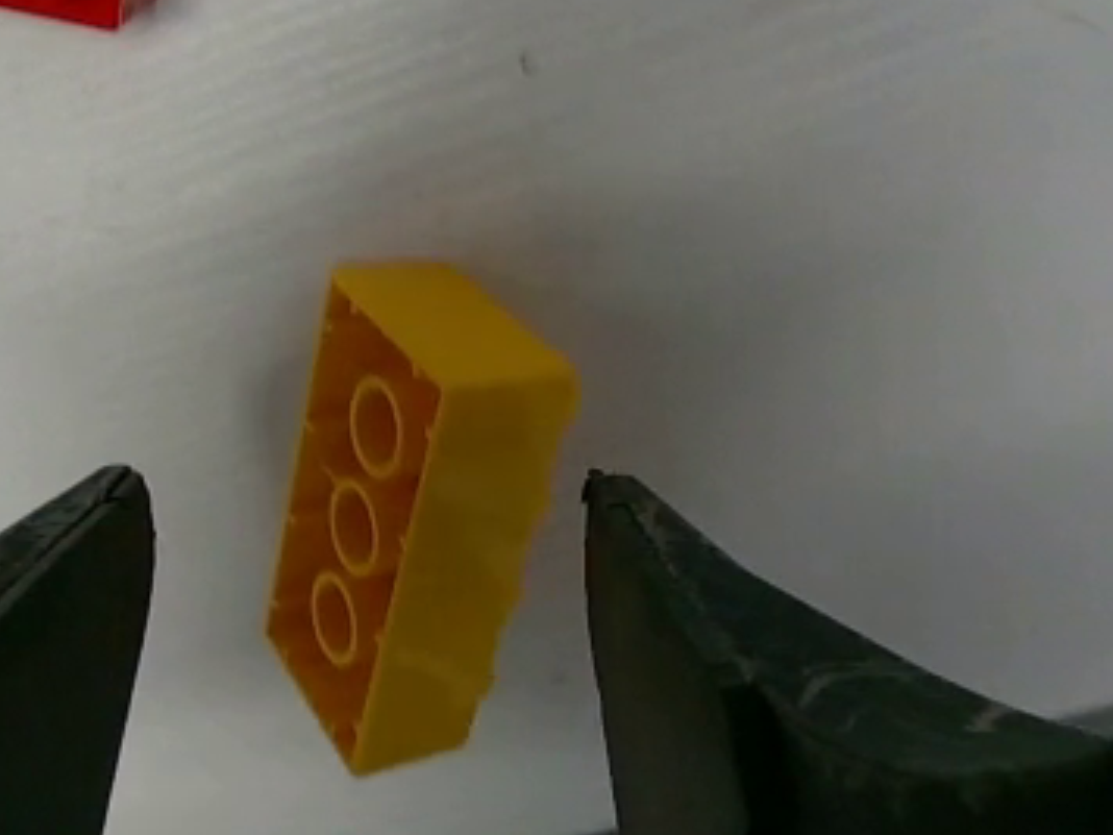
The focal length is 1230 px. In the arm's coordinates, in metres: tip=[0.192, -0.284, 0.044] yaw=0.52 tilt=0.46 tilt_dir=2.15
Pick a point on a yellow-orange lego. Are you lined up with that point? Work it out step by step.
Yellow-orange lego: pixel (442, 404)
Where the gripper would land: (371, 451)
Gap right in the image ≈ 0.009 m
Gap up in the image ≈ 0.013 m
Image right, in the arm's axes = (cos(yaw), sin(yaw)) = (cos(0.52), sin(0.52)) = (0.868, 0.497)
Image up, in the arm's axes = (-sin(yaw), cos(yaw)) = (-0.497, 0.868)
Move = gap right * image right + gap up * image up = 0.009 * (0.868, 0.497) + 0.013 * (-0.497, 0.868) = (0.001, 0.016) m
Target = tip + move = (0.192, -0.284) + (0.001, 0.016) = (0.193, -0.268) m
Length of the move = sqrt(0.001^2 + 0.016^2) = 0.016 m
Lined up (within 0.02 m)? 0.016 < 0.02, so yes
